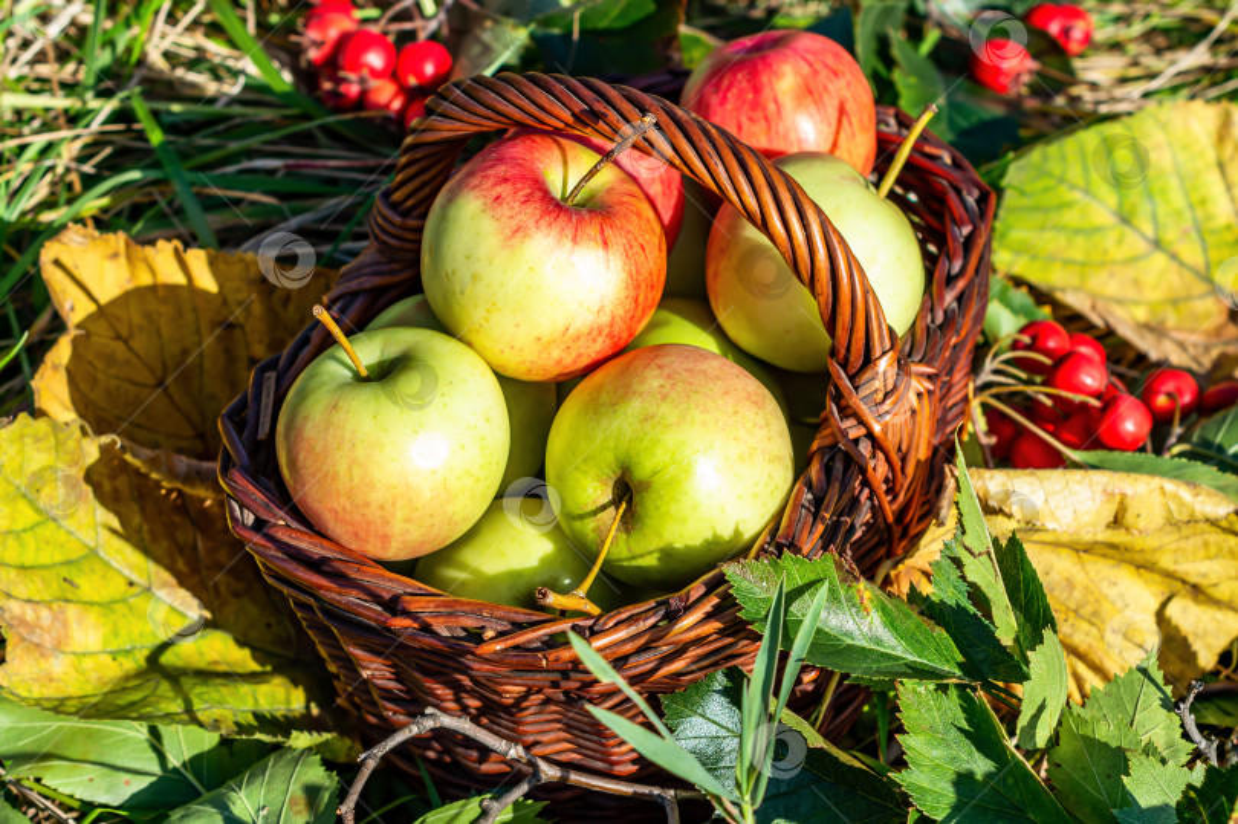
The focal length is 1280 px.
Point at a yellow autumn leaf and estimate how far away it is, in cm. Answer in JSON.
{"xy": [162, 334], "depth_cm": 42.0}
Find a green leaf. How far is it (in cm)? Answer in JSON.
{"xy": [849, 619], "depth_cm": 29.9}
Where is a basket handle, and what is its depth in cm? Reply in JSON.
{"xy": [662, 142], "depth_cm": 30.7}
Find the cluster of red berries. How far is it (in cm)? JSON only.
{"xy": [1092, 401], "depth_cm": 42.0}
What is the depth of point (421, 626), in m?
0.29
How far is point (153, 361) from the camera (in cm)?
41.8
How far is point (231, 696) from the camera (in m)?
0.37
